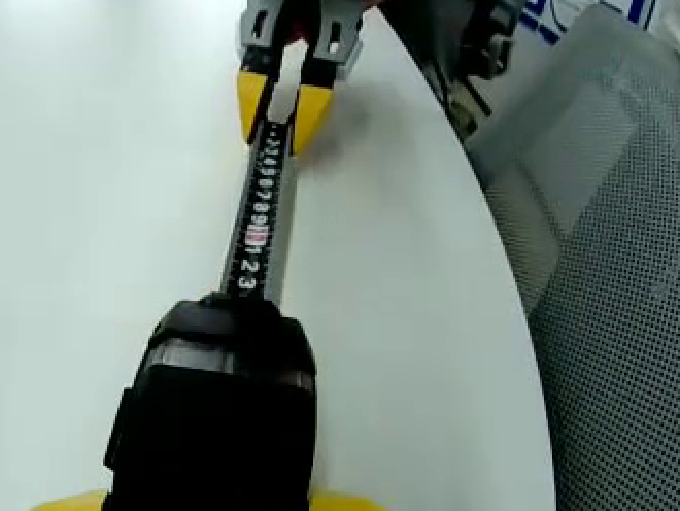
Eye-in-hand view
the spot at column 215, row 254 depth value ... 21.8 centimeters.
distance between the spot at column 215, row 254 and the spot at column 200, row 273 ... 1.5 centimeters.
foreground pick, the spot at column 413, row 479 vs the spot at column 365, row 283 ... The spot at column 413, row 479.
camera range to the spot at column 36, row 161 ... 23.0 centimeters.
how much farther the spot at column 178, row 147 is than the spot at column 200, row 273 ... 6.5 centimeters.
camera range to the spot at column 402, row 275 ... 24.6 centimeters.
